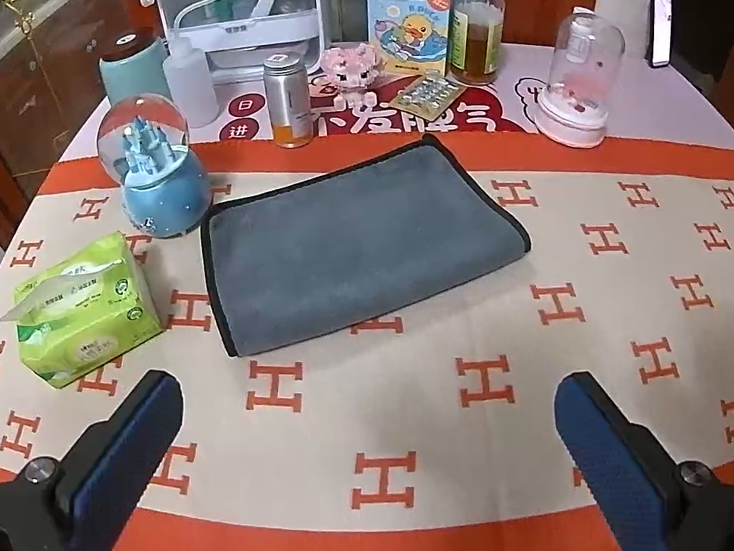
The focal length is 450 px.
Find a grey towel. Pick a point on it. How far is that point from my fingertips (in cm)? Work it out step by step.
Where the fingertips would meet: at (362, 365), depth ≈ 13.1 cm
Grey towel: at (408, 217), depth ≈ 45.2 cm
Ahead = object depth - fingertip depth = 45.2 - 13.1 = 32.1 cm
Right of the fingertips ≈ 4.6 cm
Down from the fingertips ≈ -6.6 cm
Total distance = sqrt(ahead^2 + right^2 + down^2) = sqrt(32.1^2 + 4.6^2 + (-6.6)^2) = 33.1 cm
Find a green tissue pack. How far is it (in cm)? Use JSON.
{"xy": [89, 309], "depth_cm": 33.6}
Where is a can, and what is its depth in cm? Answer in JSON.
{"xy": [287, 86], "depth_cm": 49.4}
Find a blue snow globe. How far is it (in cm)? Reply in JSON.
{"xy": [142, 142], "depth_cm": 40.2}
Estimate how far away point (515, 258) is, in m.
0.42
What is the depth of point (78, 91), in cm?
91.5
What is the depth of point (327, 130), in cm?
57.9
